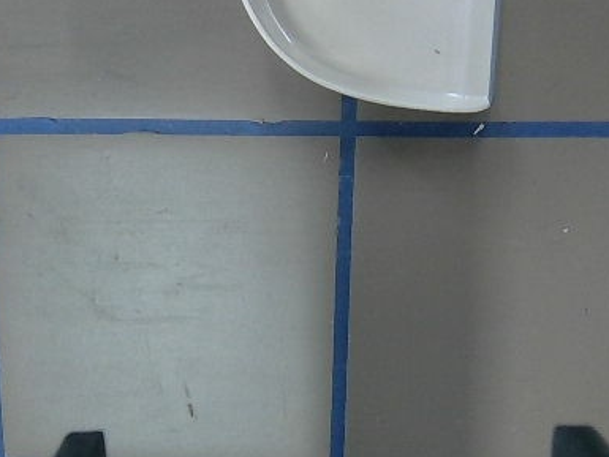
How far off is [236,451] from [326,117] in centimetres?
23.8

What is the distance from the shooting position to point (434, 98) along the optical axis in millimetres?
461

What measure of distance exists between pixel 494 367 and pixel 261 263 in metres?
0.173

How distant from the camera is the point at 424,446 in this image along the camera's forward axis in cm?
51.3

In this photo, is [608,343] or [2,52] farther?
[608,343]

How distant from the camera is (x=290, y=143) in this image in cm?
47.6

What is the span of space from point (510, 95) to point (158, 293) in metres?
0.260

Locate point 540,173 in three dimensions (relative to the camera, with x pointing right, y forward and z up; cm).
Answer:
(15.0, 48.1, 3.5)

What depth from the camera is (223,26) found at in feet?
1.522

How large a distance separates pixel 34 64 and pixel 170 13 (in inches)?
3.64

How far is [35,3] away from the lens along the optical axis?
460 millimetres

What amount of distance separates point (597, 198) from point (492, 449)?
18.5 centimetres

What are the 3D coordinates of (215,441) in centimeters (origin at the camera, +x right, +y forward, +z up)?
(-6.2, 51.1, -14.9)

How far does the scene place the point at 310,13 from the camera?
1.516ft

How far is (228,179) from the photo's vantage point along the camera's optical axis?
48.0 cm

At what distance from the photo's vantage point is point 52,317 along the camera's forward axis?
1.621 ft

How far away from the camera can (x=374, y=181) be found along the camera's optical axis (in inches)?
18.94

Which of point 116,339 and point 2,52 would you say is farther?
point 116,339

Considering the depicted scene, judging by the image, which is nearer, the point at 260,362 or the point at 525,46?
the point at 525,46

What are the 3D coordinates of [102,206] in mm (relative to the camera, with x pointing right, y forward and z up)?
(-133, 481, 15)

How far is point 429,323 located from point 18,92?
30.7cm
